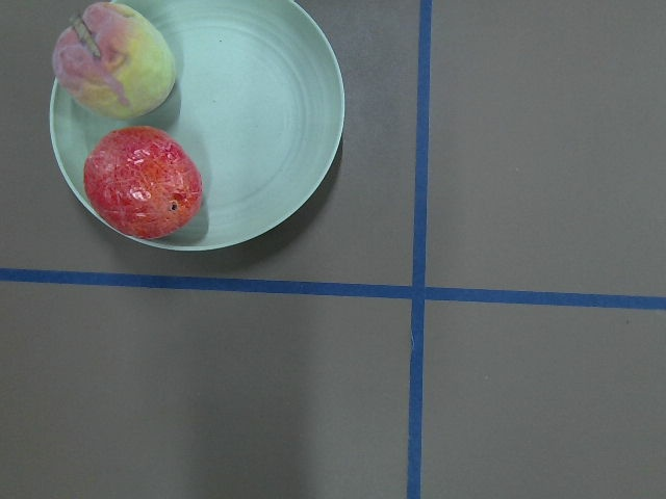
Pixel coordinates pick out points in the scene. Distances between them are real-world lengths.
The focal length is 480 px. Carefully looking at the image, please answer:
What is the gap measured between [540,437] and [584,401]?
44 mm

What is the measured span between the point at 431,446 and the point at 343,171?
0.229 metres

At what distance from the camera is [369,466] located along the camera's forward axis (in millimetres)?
368

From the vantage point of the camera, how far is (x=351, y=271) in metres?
0.387

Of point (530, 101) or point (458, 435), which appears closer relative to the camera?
point (458, 435)

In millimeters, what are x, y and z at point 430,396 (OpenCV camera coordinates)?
(76, 116, 375)

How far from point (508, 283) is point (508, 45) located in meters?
0.205

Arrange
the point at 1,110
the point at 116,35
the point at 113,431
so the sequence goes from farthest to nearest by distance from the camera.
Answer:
the point at 1,110 → the point at 113,431 → the point at 116,35

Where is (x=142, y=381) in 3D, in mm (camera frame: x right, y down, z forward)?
(-149, 104, 375)

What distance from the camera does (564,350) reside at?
37.9 cm

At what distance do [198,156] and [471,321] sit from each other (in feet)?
0.847

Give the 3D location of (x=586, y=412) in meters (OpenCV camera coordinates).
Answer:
(0.198, 0.129, 0.374)

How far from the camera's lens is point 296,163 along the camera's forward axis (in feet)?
1.275

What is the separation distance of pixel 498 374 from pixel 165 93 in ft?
1.116

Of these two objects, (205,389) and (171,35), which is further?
(171,35)

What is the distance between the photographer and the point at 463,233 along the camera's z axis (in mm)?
391

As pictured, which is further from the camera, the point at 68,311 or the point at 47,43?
the point at 47,43

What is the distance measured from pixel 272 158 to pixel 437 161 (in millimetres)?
137

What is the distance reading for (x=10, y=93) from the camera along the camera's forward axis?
40.3 cm

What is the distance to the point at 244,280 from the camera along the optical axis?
0.385 metres

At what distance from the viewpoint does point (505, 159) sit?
1.308 feet

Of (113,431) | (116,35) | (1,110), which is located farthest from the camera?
(1,110)

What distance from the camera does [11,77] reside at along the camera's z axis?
15.94 inches
